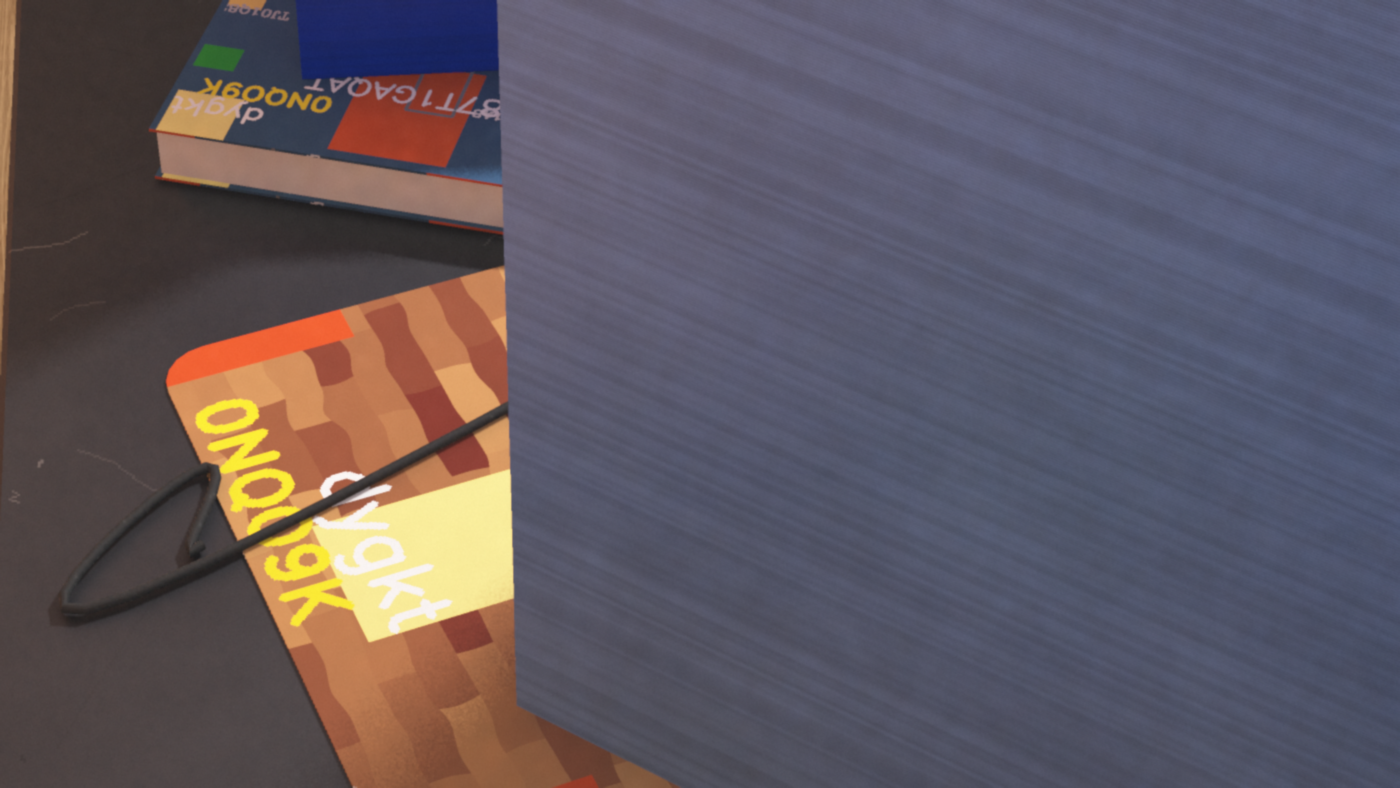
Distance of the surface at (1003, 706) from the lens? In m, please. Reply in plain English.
It's 0.676 meters away.
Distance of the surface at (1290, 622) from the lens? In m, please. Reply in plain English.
It's 0.612 meters away.
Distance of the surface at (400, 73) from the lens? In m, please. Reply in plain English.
It's 0.940 meters away.
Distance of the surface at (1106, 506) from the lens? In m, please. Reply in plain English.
It's 0.622 meters away.
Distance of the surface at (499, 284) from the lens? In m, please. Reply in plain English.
It's 0.901 meters away.
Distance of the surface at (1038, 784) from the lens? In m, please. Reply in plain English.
It's 0.686 meters away.
